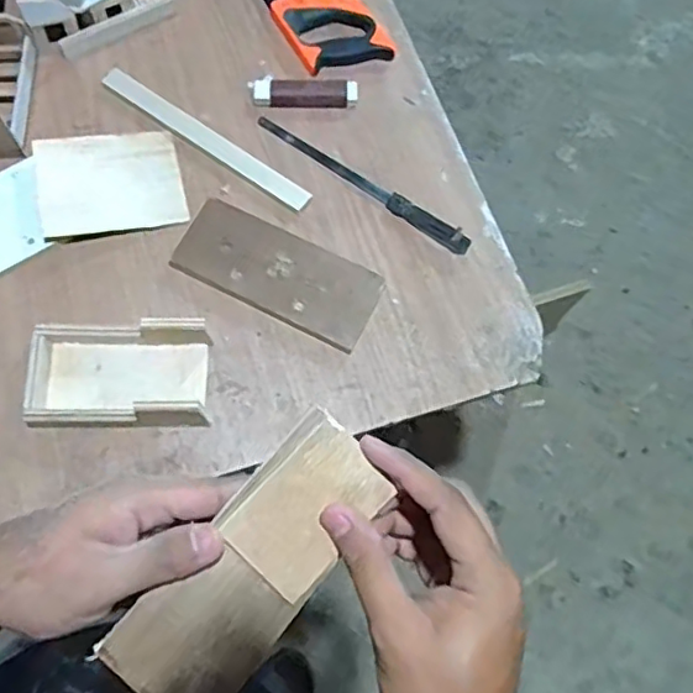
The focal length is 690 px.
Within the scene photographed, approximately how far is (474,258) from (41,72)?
593 millimetres

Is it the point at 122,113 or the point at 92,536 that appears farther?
the point at 122,113

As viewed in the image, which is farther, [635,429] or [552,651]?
[635,429]

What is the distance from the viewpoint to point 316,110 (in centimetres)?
84.7

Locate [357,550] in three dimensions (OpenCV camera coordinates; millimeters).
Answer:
(4, 92, 325)

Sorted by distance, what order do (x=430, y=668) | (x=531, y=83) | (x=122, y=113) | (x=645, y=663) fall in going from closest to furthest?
(x=430, y=668) → (x=122, y=113) → (x=645, y=663) → (x=531, y=83)

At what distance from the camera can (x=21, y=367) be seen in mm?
720

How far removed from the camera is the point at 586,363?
1.56 m

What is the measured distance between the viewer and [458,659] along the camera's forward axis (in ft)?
1.00

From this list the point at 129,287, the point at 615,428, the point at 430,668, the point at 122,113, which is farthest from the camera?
the point at 615,428

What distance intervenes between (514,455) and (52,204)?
1.05 metres

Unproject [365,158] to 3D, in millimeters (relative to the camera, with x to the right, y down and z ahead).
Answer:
(22, -230, 830)

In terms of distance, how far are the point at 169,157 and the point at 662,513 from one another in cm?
121.0

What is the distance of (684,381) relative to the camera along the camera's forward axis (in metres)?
1.58

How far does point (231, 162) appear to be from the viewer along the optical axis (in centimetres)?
82.6

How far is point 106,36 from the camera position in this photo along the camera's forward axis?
861 mm

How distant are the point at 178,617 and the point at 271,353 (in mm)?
442

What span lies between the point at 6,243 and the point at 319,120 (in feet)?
1.31

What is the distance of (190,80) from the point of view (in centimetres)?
86.1

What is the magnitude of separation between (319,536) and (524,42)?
5.974 ft

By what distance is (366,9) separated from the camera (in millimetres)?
879

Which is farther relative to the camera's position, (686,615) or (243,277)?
(686,615)

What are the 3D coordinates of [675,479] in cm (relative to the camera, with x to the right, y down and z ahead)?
(67.4, 27.0, 149.5)
